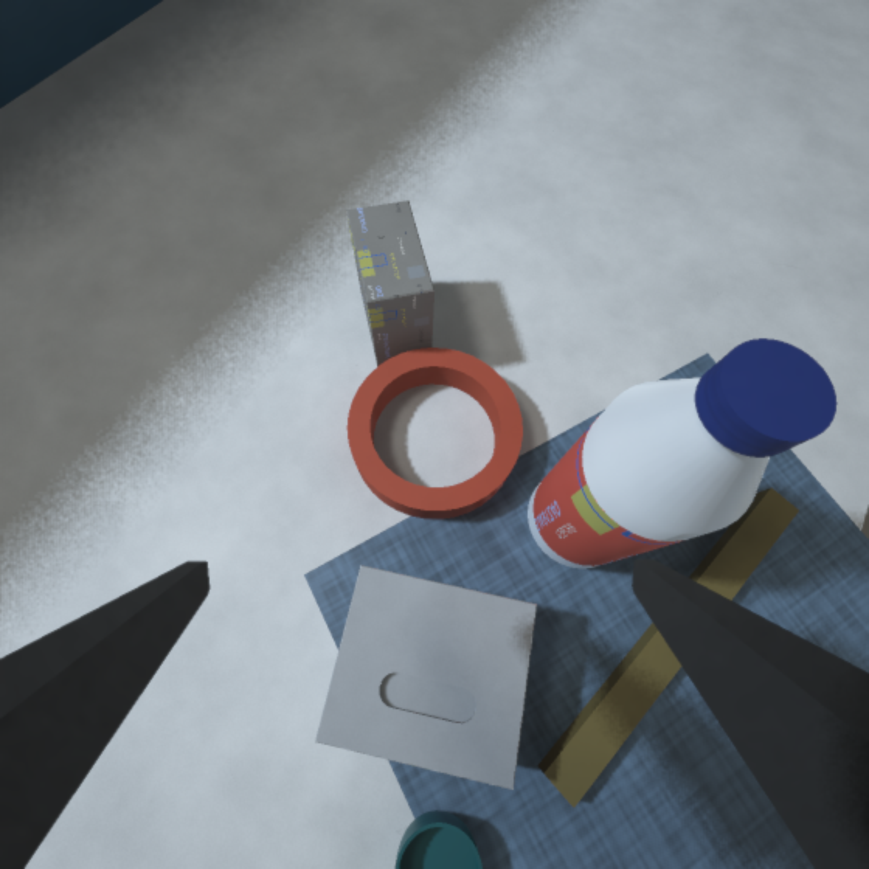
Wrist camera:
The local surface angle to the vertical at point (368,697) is 90°.
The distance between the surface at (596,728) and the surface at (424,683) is 9.2 centimeters.
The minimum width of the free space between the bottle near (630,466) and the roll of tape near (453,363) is 1.8 centimeters.
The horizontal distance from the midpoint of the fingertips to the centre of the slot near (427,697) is 4.3 centimeters.
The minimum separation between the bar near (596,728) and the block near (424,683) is 2.0 centimeters.
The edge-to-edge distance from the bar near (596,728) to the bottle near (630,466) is 3.7 centimeters.
